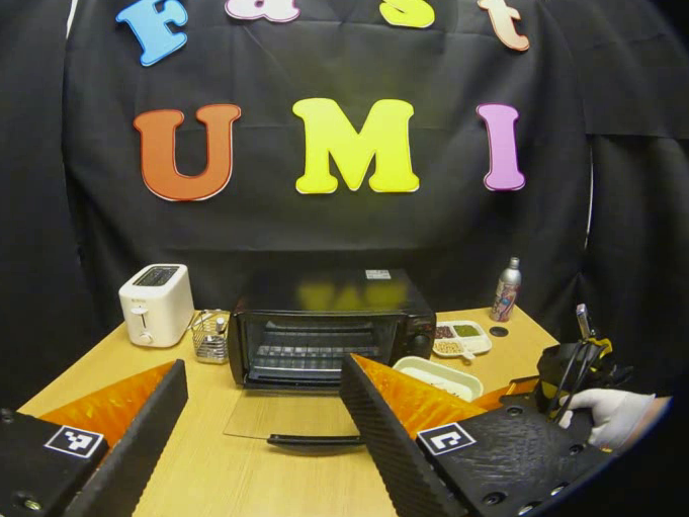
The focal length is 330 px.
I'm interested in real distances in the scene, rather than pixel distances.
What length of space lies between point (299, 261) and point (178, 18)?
88.4 cm

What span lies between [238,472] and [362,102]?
91.7cm

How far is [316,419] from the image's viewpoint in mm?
458

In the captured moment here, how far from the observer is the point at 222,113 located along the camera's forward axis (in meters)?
0.71

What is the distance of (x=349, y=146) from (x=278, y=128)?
188 millimetres

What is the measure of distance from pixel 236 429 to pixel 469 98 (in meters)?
1.04

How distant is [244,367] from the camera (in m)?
0.50

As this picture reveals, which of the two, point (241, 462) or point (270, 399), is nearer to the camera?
point (241, 462)

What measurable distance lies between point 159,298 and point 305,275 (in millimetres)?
290

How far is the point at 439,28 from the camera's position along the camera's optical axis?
71.1cm

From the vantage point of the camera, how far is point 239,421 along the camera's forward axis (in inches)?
17.03

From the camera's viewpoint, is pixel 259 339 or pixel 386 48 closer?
pixel 259 339

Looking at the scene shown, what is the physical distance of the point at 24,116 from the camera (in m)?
0.41

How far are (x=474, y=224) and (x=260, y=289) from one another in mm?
636

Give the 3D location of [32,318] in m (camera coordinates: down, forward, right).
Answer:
(0.213, 0.533, -0.782)

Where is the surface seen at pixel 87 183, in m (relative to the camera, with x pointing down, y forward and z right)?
(-0.223, 0.649, -0.688)

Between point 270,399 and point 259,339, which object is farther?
point 259,339

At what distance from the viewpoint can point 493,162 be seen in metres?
0.83

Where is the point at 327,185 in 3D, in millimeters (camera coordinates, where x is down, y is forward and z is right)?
(-208, 798, -40)

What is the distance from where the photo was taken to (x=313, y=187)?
79.4 centimetres

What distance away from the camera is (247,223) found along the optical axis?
785 millimetres
